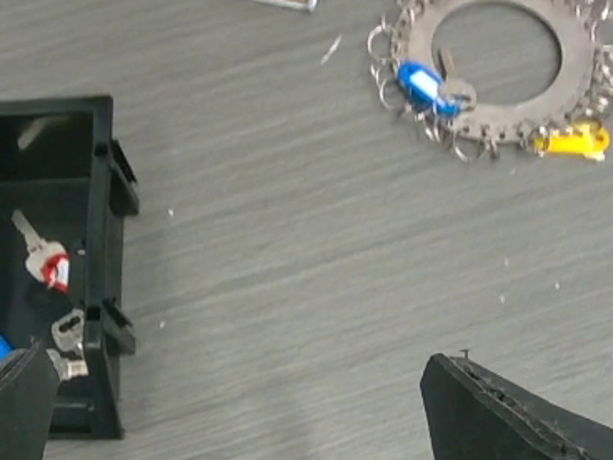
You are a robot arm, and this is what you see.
Prompt: Suppose the yellow key located at (587, 139) gets nudged to the right in the picture; would it end up more centred? Answer in JSON.
Response: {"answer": "no"}

Prompt: Which side of the image is free of the yellow key located at (587, 139), right or left? Answer in JSON.
Response: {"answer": "left"}

